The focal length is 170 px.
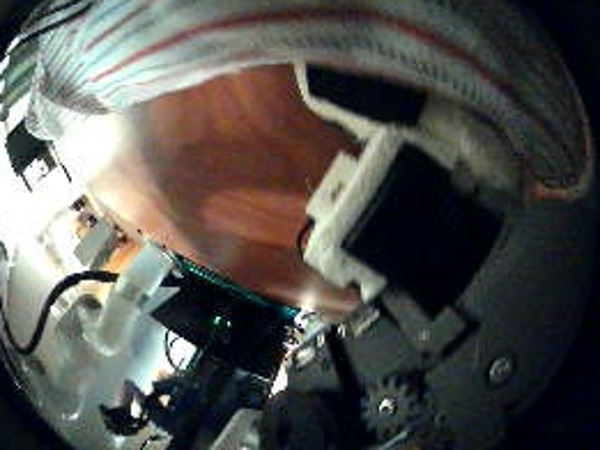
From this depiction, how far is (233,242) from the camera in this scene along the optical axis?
4.52 inches

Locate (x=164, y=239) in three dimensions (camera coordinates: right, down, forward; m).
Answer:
(-0.160, 0.022, 0.170)

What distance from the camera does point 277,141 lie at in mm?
55

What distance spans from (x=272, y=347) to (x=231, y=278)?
0.370 metres

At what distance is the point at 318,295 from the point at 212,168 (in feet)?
0.391

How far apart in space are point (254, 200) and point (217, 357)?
0.441 m

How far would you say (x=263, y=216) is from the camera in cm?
8.6

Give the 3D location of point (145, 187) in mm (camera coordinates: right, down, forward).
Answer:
(-120, -27, 102)

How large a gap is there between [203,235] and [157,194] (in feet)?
0.159

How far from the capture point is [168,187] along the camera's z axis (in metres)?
0.092

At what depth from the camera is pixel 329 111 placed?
43mm

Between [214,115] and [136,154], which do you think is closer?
[214,115]

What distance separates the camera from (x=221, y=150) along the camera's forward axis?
0.063 meters

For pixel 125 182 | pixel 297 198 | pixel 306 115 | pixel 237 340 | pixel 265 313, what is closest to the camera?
pixel 306 115

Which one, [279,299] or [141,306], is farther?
[141,306]

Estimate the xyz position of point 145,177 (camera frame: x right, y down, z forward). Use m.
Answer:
(-0.112, -0.032, 0.094)

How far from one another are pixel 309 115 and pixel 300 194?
31 millimetres

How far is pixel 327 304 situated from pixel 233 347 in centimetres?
37.7

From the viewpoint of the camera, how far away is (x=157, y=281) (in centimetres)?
33.8

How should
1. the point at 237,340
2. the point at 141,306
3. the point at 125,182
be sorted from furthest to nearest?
1. the point at 237,340
2. the point at 141,306
3. the point at 125,182

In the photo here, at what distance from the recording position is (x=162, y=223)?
138 mm

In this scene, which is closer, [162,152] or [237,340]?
[162,152]

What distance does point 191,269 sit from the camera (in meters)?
0.396
